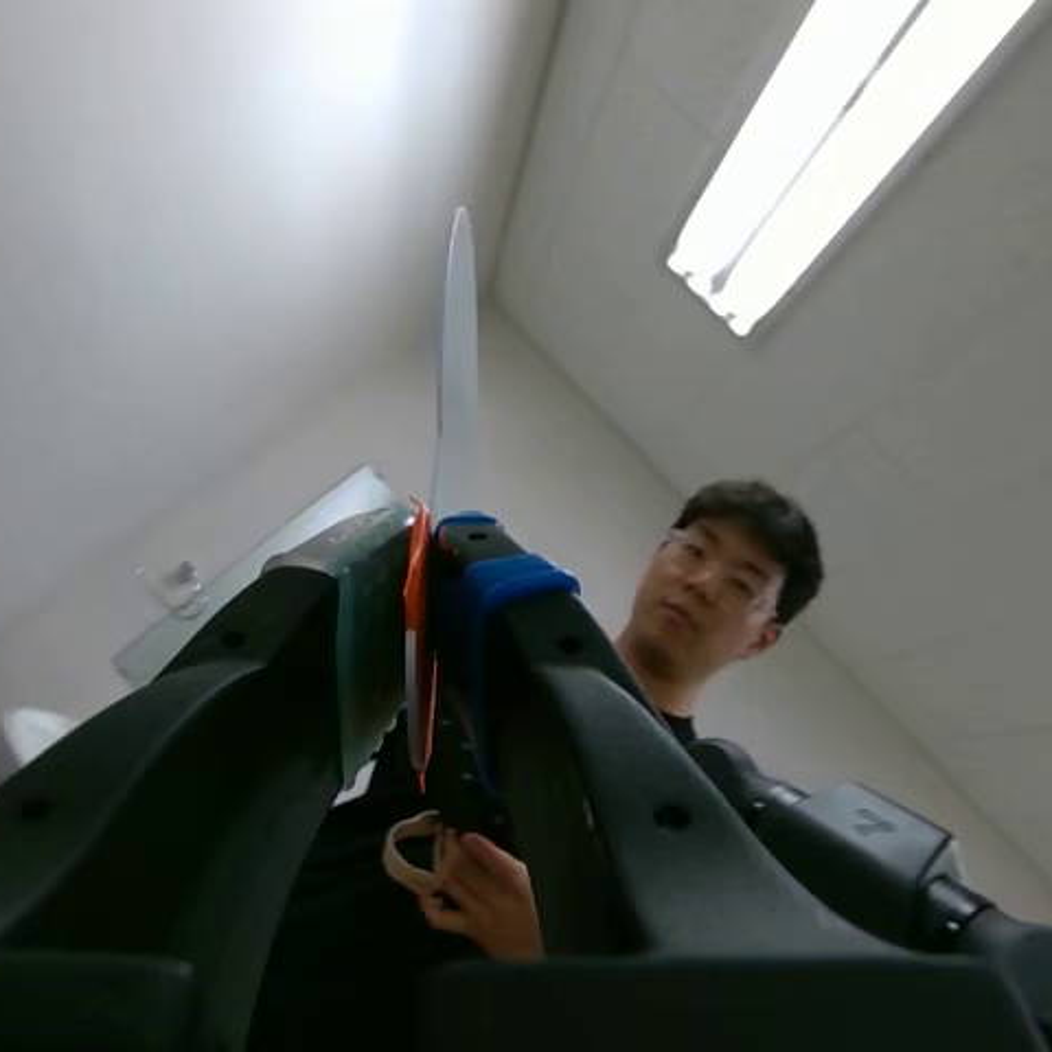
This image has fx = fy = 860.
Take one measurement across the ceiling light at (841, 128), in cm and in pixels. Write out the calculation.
Physical size ~ 26.6 cm
Edges: (773, 71), (890, 170)
Size in pixels = sqrt((890 - 773)**2 + (170 - 71)**2) = 153 px
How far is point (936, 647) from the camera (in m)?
2.179
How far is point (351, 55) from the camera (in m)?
1.461
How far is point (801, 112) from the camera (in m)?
1.473
